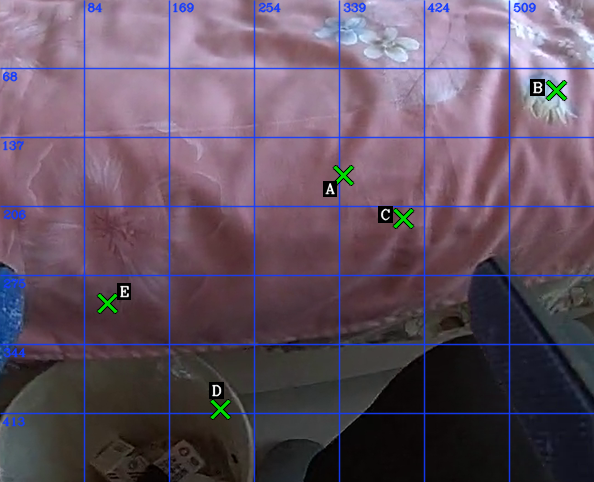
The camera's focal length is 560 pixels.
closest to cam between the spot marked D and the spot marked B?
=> the spot marked B
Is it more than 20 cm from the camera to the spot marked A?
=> yes
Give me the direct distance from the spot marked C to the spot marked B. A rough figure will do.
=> 17 cm
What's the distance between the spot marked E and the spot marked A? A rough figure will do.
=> 19 cm
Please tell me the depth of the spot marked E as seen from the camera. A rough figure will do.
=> 38 cm
